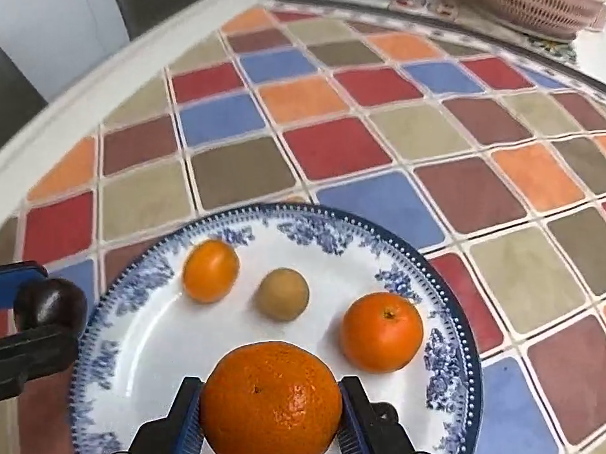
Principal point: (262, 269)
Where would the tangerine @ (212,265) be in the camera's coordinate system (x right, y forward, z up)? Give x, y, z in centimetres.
(-3.1, 21.4, 0.8)
